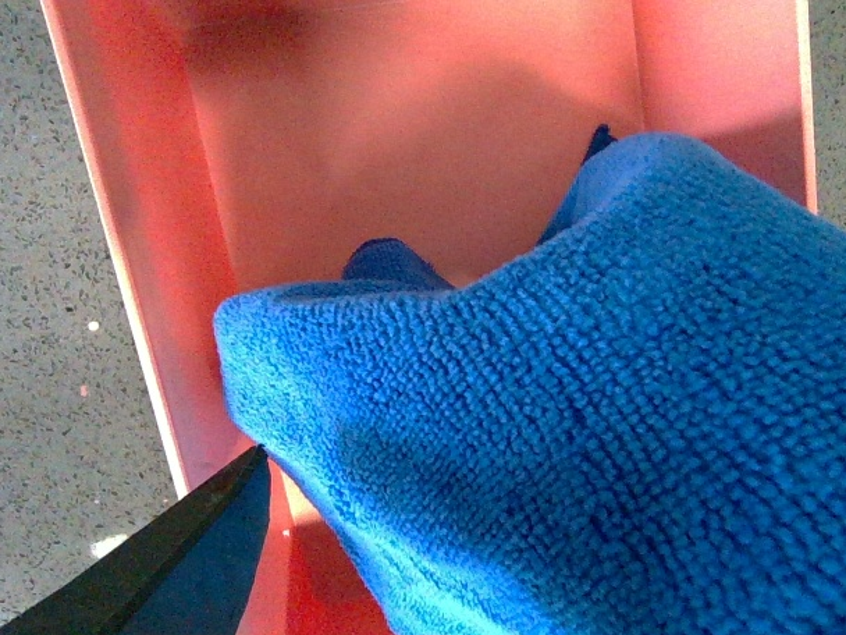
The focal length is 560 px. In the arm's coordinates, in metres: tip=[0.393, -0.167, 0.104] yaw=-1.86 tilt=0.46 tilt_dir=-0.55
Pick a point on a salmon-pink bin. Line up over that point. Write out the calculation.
Salmon-pink bin: pixel (416, 138)
Where the gripper would land: (489, 465)
Offset right in the image ≈ 0.000 m
Offset up in the image ≈ 0.103 m
Image right, in the arm's axes = (cos(yaw), sin(yaw)) = (cos(-1.86), sin(-1.86)) = (-0.285, -0.958)
Image up, in the arm's axes = (-sin(yaw), cos(yaw)) = (0.958, -0.285)
Move = offset right * image right + offset up * image up = 0.000 * (-0.285, -0.958) + 0.103 * (0.958, -0.285) = (0.099, -0.029) m
Target = tip + move = (0.393, -0.167) + (0.099, -0.029) = (0.492, -0.196) m
Length of the move = sqrt(0.099^2 + (-0.029)^2) = 0.103 m
Lined up before the move (within 0.02 m)? 0.103 >= 0.02, so no
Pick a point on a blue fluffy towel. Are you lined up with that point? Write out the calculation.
Blue fluffy towel: pixel (614, 417)
Where the gripper would land: (489, 465)
Offset right in the image ≈ 0.009 m
Offset up in the image ≈ 0.016 m
Image right, in the arm's axes = (cos(yaw), sin(yaw)) = (cos(-1.86), sin(-1.86)) = (-0.285, -0.958)
Image up, in the arm's axes = (-sin(yaw), cos(yaw)) = (0.958, -0.285)
Move = offset right * image right + offset up * image up = 0.009 * (-0.285, -0.958) + 0.016 * (0.958, -0.285) = (0.013, -0.013) m
Target = tip + move = (0.393, -0.167) + (0.013, -0.013) = (0.406, -0.180) m
Length of the move = sqrt(0.013^2 + (-0.013)^2) = 0.018 m
Lined up (within 0.02 m)? 0.018 < 0.02, so yes
